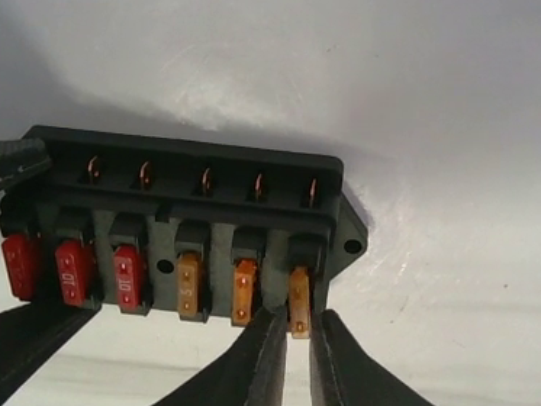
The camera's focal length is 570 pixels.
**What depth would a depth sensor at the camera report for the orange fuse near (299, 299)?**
14.9 centimetres.

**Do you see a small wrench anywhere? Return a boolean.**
False

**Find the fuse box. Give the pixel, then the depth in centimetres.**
(180, 189), 15.6 centimetres

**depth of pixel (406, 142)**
16.3 centimetres.

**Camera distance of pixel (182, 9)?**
15.4 centimetres.

